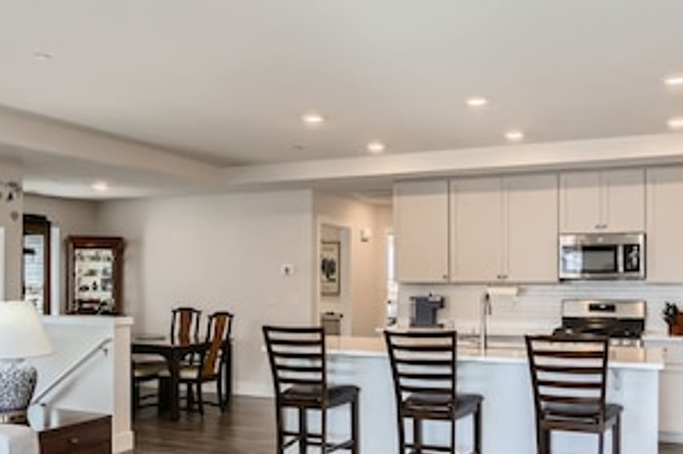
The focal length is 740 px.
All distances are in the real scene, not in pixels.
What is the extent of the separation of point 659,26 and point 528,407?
2387 mm

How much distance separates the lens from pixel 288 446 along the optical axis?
5.04 meters

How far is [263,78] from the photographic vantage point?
4347 millimetres

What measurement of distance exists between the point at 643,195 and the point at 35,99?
4.88 m

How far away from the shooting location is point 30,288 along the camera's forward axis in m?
9.05

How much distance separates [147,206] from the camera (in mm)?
9162

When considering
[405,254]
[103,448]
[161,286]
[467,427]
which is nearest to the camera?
[103,448]

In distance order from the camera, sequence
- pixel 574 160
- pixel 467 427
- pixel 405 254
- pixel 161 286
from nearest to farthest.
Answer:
pixel 467 427
pixel 574 160
pixel 405 254
pixel 161 286

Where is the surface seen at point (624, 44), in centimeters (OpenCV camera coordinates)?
(141, -90, 368)

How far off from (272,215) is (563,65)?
4.87 meters

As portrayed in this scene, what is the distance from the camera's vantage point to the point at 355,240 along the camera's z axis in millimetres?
9325

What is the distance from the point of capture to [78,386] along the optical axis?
19.4 ft

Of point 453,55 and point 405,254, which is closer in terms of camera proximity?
point 453,55

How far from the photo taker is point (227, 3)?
3189mm

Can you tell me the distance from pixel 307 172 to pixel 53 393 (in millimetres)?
3027

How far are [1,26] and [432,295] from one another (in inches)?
193

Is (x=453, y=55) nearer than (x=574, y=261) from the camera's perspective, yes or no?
Yes

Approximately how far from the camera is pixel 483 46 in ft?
12.3

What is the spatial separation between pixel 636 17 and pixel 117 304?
744 cm

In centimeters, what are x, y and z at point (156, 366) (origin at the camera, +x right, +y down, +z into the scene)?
(-186, 141, 736)

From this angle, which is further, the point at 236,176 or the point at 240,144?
the point at 236,176

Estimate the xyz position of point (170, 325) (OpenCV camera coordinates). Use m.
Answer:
(-2.06, 1.20, 8.87)

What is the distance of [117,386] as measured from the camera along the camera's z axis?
225 inches
